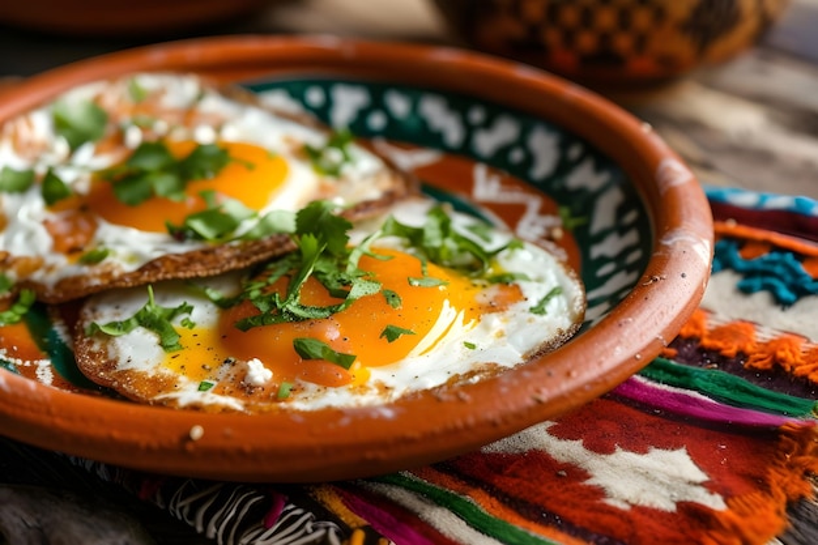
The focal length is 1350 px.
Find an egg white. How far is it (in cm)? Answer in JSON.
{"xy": [388, 380], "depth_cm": 32.1}
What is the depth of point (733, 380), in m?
0.343
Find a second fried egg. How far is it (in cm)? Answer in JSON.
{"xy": [344, 337], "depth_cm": 32.9}
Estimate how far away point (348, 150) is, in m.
0.413
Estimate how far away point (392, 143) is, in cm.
45.3
